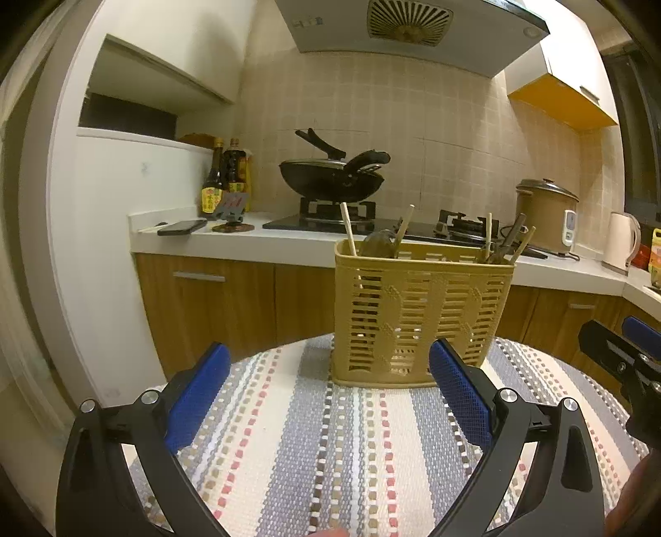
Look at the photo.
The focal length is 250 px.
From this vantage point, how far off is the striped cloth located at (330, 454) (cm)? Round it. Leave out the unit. 18
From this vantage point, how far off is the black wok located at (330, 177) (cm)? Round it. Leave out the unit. 60
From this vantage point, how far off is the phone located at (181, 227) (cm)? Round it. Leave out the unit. 47
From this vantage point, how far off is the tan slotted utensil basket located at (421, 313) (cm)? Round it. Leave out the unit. 22
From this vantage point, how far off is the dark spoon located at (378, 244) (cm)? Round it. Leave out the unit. 22
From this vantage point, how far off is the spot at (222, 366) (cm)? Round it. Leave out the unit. 10
